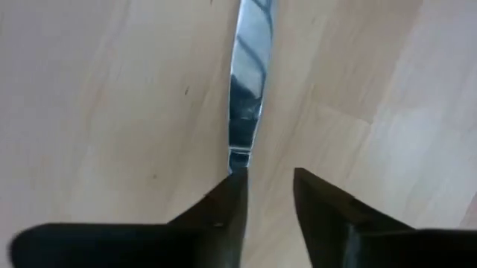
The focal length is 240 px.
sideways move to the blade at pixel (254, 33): Left by 0.003 meters.
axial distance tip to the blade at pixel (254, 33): 0.033 meters.
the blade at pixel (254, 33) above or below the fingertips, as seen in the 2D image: Above.
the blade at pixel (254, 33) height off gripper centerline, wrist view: Up by 0.063 meters.
